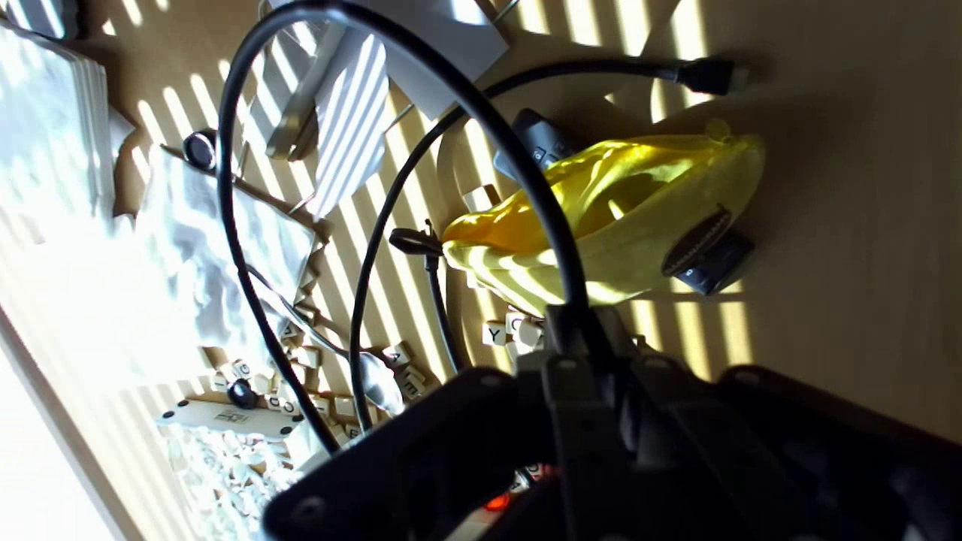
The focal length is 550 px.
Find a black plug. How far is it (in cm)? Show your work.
Location: (709, 76)
Opposite edges: (677, 70), (746, 81)
Size in pixels = sqrt((746 - 677)^2 + (81 - 70)^2) = 70 px
True size ≈ 4.2 cm
Depth = focal length * true size / size in pixels = 550 * 4.2 / 70 = 33.0 cm
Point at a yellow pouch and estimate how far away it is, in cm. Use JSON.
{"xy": [652, 192], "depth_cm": 33.6}
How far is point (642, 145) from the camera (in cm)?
33.6
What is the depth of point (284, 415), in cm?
53.4
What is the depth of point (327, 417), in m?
0.530
